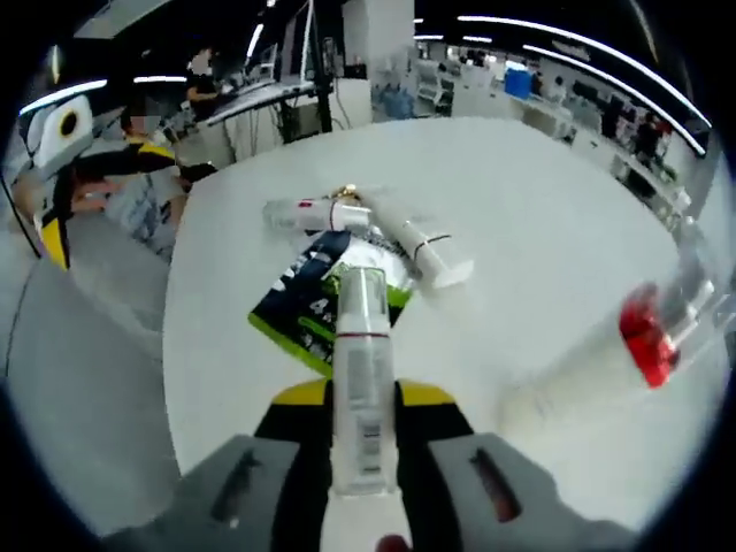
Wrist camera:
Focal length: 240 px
At what distance from the camera does the spot at (x=301, y=290) appear?
(A) 21 cm
(B) 39 cm
(C) 74 cm
Answer: A
Tell me which of the spot at (x=508, y=112) and the spot at (x=314, y=286) sits nearer to the lens.
(A) the spot at (x=508, y=112)
(B) the spot at (x=314, y=286)
Answer: B
Guess how far the spot at (x=176, y=271) is from the lens.
(A) 24 cm
(B) 14 cm
Answer: A
What depth does the camera see the spot at (x=381, y=445) at?
(A) 5 cm
(B) 8 cm
Answer: B
Could you work out the distance between the spot at (x=424, y=378) and the spot at (x=314, y=286)?
(A) 12 cm
(B) 4 cm
(C) 7 cm
Answer: A
Work out how far the spot at (x=424, y=378) is from the camera's viewpoint.
(A) 16 cm
(B) 9 cm
Answer: A
How far apart are the spot at (x=381, y=445) and the spot at (x=508, y=112) in real space, point to point?
(A) 583 cm
(B) 276 cm
Answer: B
Camera-to-spot at (x=435, y=335) range?
(A) 28 cm
(B) 18 cm
Answer: B
